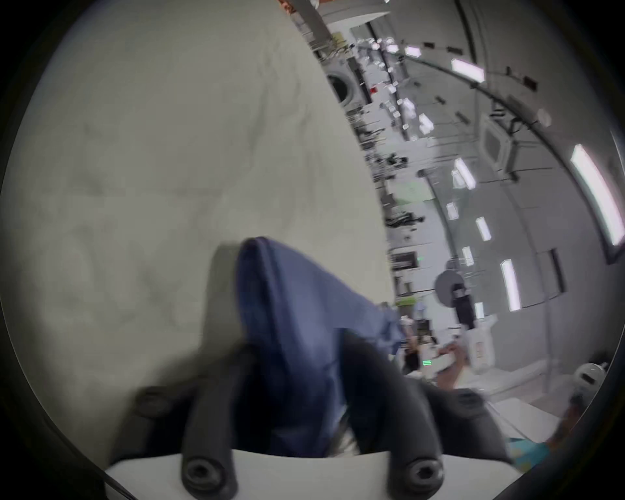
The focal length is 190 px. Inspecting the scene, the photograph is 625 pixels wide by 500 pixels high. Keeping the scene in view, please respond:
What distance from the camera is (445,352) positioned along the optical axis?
34.7 cm

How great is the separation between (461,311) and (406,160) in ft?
17.752

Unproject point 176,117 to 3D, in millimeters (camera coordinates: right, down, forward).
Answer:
(-84, -82, 72)

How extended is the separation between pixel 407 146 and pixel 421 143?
611 mm

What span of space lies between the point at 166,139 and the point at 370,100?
2182 mm

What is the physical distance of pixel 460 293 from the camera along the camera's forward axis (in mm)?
361

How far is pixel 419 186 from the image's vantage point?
203.16 inches

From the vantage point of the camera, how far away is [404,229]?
4.470 m

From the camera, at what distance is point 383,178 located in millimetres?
5000

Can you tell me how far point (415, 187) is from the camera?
5190 mm

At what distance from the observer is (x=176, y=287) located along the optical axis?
72 millimetres

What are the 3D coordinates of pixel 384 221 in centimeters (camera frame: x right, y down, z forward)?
(178.4, -72.2, 433.3)

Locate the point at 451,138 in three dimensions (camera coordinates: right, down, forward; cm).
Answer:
(551.0, -446.3, 503.6)

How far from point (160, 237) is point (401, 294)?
3.964 m

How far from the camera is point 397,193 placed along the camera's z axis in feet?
17.483

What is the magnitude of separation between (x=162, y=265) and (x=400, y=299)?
1.159 meters

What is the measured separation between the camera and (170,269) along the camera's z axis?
0.231 feet

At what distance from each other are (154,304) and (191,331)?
24 millimetres
